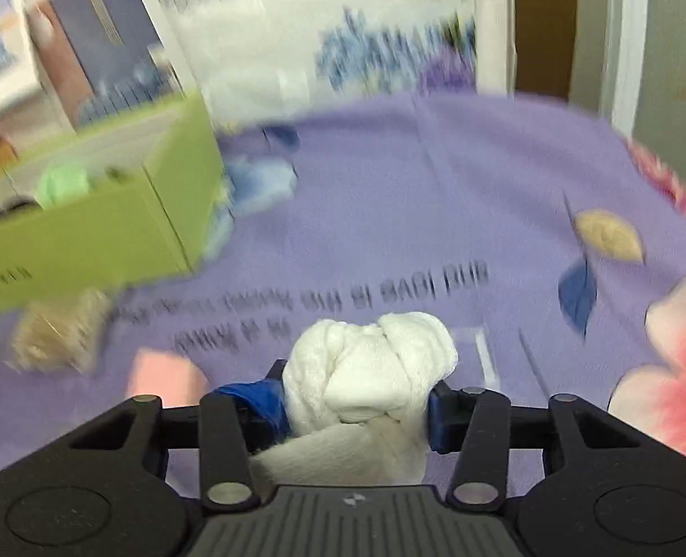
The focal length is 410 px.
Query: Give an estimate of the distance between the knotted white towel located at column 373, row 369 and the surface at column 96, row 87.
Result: About 472 mm apart.
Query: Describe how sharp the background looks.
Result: The background looks soft and somewhat blurry.
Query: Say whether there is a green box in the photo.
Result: Yes, there is.
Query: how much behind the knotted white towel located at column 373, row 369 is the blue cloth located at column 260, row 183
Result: 252 mm.
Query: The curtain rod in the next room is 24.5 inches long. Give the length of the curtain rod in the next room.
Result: The curtain rod is 24.5 inches long.
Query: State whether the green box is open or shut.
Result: The green box is open at the top.
